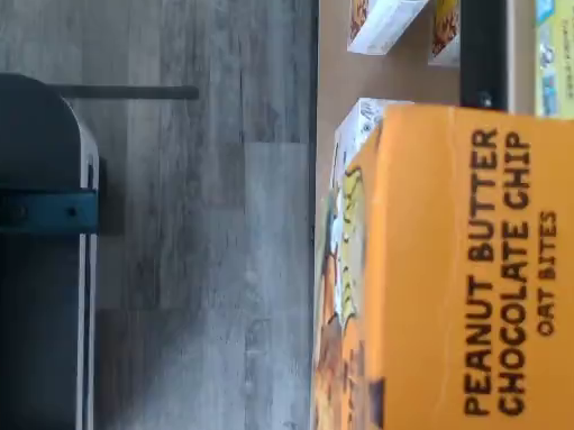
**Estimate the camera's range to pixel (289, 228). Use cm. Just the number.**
103

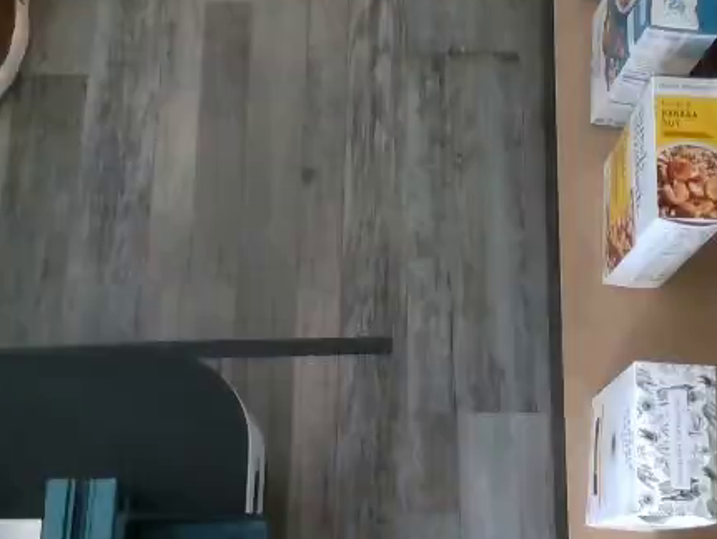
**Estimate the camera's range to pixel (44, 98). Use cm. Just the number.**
117

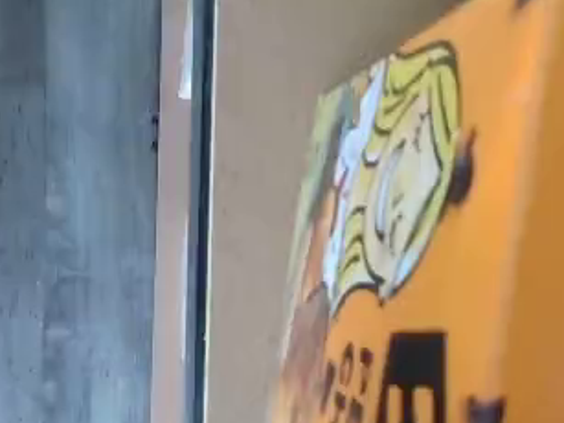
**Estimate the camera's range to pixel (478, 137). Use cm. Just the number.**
12

